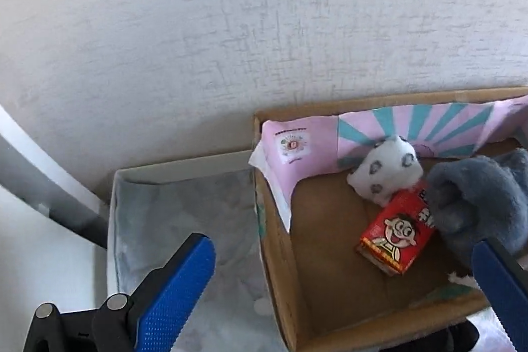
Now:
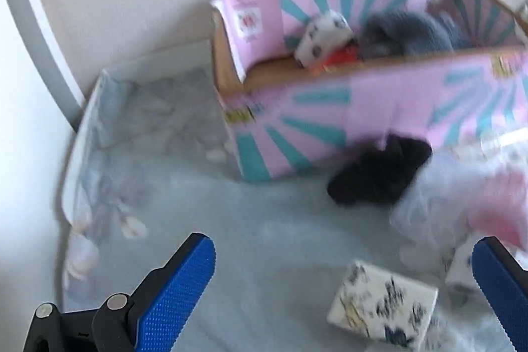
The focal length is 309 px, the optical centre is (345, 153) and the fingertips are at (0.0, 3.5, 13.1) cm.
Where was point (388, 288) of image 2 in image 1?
out of view
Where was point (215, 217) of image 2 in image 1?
out of view
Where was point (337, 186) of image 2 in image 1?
out of view
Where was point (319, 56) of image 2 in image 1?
[378, 192]
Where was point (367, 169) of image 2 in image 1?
[417, 349]
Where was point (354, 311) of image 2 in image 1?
out of view
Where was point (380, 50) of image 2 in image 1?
[452, 221]
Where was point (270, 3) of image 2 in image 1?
[323, 128]
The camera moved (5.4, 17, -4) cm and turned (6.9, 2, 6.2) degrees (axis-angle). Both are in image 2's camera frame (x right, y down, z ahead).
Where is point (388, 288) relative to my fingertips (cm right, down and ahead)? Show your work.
In image 1: out of view, so can't triangulate
Depth ≈ 19.6 cm
Right of the camera ≈ 3.0 cm
Down from the camera ≈ 9.3 cm
Offset = (right, down, depth) - fingertips = (3.0, 9.3, 19.6) - (0.0, 3.5, 13.1) = (3.0, 5.8, 6.5) cm
If I closed now, would that point be between the fingertips? no
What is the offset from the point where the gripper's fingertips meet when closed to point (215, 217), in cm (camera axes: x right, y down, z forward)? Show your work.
In image 1: out of view, so can't triangulate
Depth ≈ 22.3 cm
Right of the camera ≈ -10.2 cm
Down from the camera ≈ 5.1 cm
Offset = (right, down, depth) - fingertips = (-10.2, 5.1, 22.3) - (0.0, 3.5, 13.1) = (-10.2, 1.6, 9.2) cm
If I closed now, would that point be between the fingertips? no
